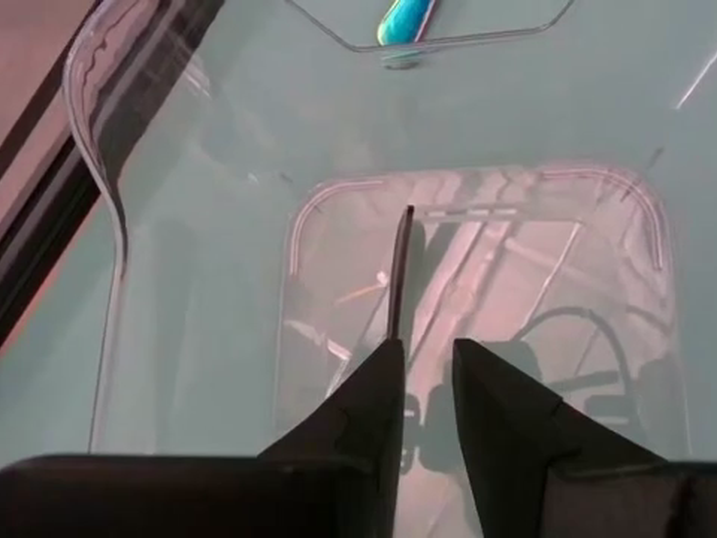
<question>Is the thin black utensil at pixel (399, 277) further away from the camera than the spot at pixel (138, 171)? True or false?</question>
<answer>false</answer>
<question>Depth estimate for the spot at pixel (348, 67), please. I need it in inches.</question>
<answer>8.5in</answer>
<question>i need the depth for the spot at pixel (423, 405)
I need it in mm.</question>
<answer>177mm</answer>
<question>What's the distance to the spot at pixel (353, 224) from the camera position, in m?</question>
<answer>0.200m</answer>
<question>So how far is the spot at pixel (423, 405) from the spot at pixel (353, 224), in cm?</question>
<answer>7.7cm</answer>
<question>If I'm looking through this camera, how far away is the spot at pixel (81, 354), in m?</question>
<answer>0.220m</answer>
